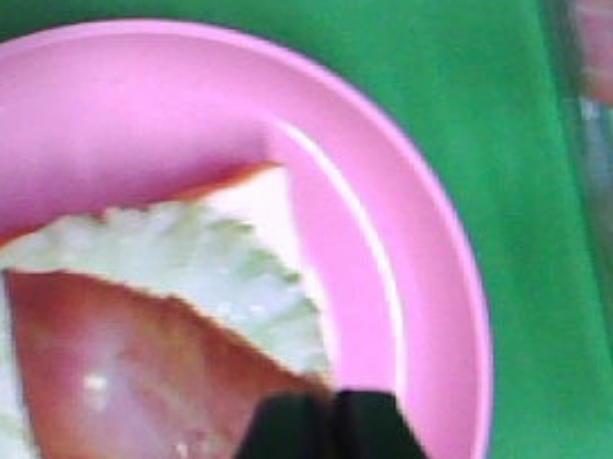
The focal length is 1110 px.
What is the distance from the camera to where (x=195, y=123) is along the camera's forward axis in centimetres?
31.8

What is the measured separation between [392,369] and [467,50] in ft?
0.354

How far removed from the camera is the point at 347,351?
1.129 ft

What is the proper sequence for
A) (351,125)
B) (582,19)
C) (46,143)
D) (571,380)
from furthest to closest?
(571,380)
(582,19)
(351,125)
(46,143)

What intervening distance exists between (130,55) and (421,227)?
101 millimetres

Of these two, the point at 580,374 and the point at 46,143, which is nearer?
the point at 46,143

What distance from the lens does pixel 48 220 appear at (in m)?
0.305

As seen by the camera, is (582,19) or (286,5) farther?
(582,19)

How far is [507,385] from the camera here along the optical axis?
0.383m

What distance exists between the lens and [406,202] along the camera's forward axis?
1.090 ft

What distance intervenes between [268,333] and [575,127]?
144mm

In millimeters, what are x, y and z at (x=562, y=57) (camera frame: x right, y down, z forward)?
(88, -59, 380)

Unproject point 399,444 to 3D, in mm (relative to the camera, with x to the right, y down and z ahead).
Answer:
(9, 20, 104)

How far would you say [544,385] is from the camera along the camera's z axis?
390mm

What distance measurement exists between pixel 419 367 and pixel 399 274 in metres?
0.030

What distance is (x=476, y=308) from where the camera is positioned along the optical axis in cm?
33.5

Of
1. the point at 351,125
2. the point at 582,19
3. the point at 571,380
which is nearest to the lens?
the point at 351,125

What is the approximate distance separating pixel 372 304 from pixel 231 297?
0.058 metres

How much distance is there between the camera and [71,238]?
0.934ft

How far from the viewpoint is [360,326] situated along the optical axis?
13.58 inches

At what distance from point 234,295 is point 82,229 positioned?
1.77 inches

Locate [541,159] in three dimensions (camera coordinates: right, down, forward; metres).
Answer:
(0.081, -0.024, 0.384)
